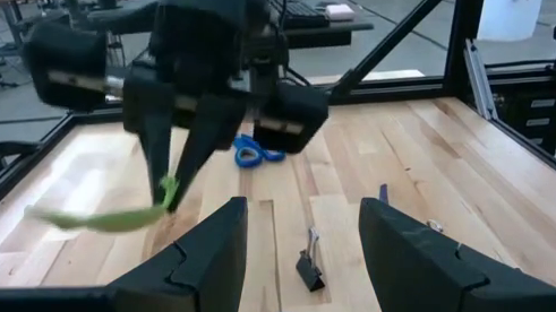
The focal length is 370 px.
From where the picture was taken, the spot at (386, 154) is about fifty-three centimetres away.
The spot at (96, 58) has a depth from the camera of twenty-one centimetres.
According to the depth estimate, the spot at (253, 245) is thirty-eight centimetres from the camera.
